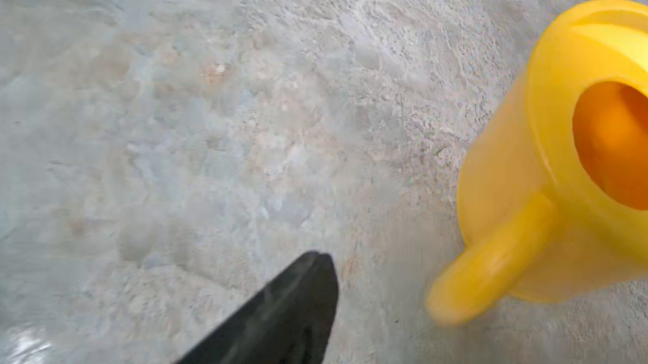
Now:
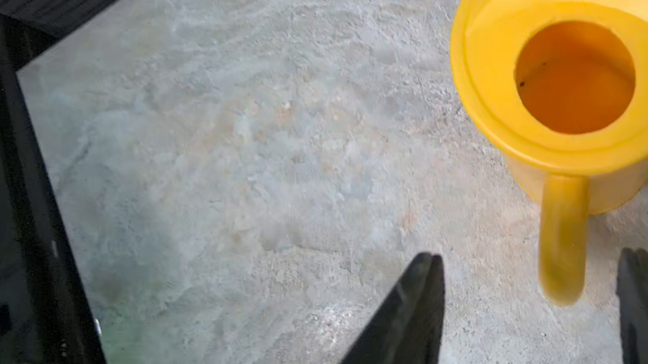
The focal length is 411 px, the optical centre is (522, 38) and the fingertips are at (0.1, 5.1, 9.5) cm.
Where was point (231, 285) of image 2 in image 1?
[44, 301]
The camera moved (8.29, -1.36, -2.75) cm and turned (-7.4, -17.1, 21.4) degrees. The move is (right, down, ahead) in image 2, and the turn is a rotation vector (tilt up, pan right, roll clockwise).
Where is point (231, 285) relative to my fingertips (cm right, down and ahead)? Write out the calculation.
In image 1: (44, 301)
Lens distortion: small
With the camera's turn undone = (44, 301) rotated by (7.4, 17.1, -21.4) degrees = (361, 283)
Shift in x = 361 - 231 = 130 px
Pixels from centre = 361 - 522 = -161 px
Depth = (focal length · move right - pixels from centre · move ahead) / shift = (411 · 8.29 - (-161) · (-2.75)) / 130 = (3407.19 - 442.75) / 130 = 2964.44 / 130 = 22.8 cm
Right of the camera ≈ -16.3 cm
Down from the camera ≈ 12.8 cm
From the fingertips = (right, down, depth) - fingertips = (-16.3, 12.8, 22.8) - (0.1, 5.1, 9.5) = (-16.4, 7.7, 13.3) cm
If I closed now, would that point be between the fingertips? no
